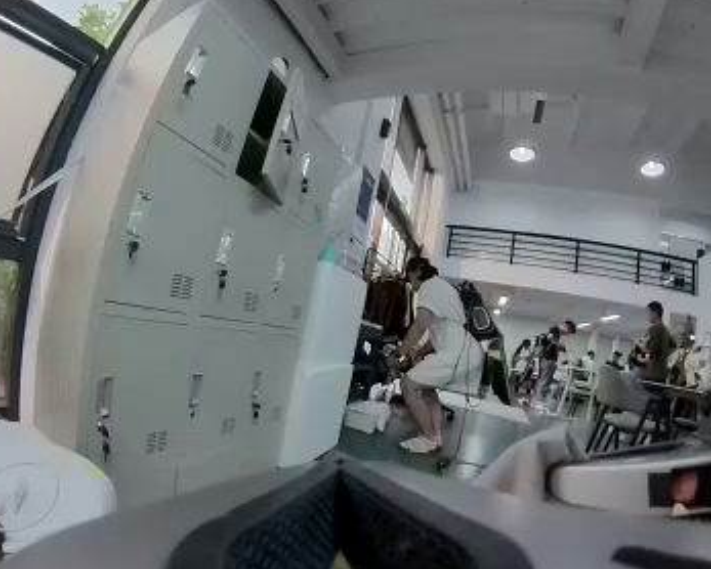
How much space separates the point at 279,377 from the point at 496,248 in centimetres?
623.6

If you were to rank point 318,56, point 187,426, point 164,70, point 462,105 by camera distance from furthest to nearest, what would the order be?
point 462,105 → point 318,56 → point 187,426 → point 164,70

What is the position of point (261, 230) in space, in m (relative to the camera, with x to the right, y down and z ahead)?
(-0.326, -0.193, 1.045)

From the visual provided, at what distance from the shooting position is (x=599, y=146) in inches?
188.29

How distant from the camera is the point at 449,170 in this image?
664.6 centimetres

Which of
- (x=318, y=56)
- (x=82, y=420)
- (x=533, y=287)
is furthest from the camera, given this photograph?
(x=533, y=287)

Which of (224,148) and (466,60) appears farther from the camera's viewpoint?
(466,60)

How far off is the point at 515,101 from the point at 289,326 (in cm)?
591.5

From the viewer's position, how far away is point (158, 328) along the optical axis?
704mm

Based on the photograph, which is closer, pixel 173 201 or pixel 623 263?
pixel 173 201

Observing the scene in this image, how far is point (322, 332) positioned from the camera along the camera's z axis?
56.46 inches

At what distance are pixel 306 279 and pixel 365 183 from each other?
1.86 meters

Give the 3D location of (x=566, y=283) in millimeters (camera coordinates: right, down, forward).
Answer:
(4320, -90, 5718)

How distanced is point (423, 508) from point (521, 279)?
687.6cm

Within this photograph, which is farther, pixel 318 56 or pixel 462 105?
pixel 462 105

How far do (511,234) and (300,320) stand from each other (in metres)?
6.25

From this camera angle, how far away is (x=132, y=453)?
616 mm

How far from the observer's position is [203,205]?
807mm

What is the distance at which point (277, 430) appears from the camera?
122.8 centimetres

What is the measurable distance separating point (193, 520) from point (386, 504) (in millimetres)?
53

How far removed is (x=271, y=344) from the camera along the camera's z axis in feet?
3.79

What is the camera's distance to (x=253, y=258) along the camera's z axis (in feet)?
3.35

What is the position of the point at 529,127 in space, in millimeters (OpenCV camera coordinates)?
(3301, -3015, 5230)
